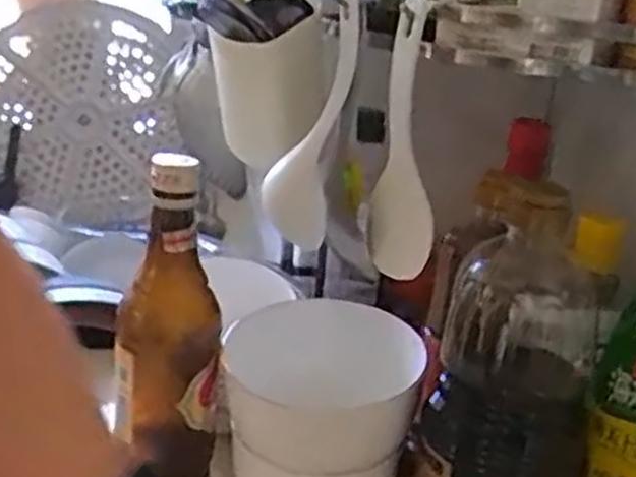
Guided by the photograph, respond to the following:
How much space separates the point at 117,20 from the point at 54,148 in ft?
0.657

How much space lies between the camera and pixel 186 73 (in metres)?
0.917

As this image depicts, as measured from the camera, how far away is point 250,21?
550mm

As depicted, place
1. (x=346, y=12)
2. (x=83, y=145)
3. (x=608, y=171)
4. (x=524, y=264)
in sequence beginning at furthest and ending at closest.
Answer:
(x=83, y=145), (x=608, y=171), (x=346, y=12), (x=524, y=264)

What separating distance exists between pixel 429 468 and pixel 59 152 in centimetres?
77.1

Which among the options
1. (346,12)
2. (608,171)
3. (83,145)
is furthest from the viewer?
(83,145)

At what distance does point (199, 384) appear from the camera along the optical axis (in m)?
0.540

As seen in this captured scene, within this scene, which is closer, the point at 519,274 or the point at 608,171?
the point at 519,274

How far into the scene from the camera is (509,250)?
478mm

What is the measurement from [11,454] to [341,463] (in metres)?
0.233

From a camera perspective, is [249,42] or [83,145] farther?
[83,145]

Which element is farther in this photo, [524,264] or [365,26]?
[365,26]

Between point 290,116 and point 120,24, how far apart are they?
2.031ft

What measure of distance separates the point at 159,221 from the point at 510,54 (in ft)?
0.805

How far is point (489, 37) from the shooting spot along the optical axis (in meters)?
0.510

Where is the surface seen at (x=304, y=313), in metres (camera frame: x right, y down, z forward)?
(-0.009, 0.055, 0.594)

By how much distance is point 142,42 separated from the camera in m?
1.127

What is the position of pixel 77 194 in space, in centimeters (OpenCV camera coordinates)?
(-32.2, -5.9, 109.4)

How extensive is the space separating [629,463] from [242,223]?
0.698 m

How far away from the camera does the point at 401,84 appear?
0.530 m

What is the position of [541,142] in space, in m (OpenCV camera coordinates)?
(0.196, -0.084, 0.698)

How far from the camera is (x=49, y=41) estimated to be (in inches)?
43.95

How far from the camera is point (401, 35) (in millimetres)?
508
